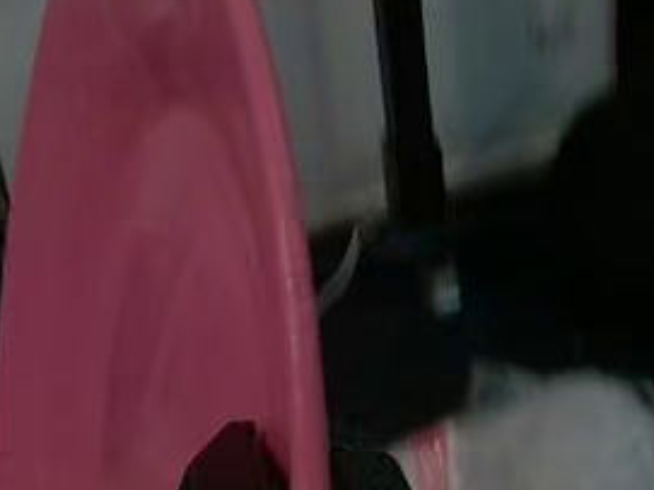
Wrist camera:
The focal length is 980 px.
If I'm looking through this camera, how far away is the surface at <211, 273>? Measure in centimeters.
Depth: 14.4 centimeters.
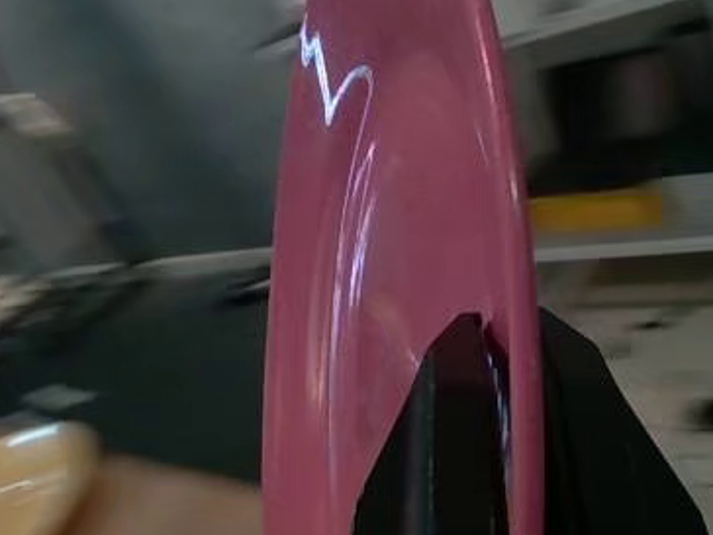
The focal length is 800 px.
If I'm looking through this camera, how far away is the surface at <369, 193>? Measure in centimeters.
Depth: 17.9 centimeters.
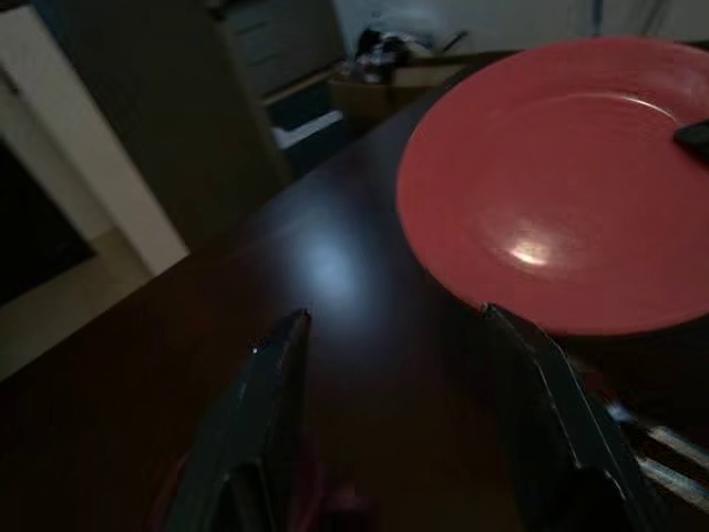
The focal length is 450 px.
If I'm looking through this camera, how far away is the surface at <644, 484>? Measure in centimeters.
Depth: 6.4 centimeters.
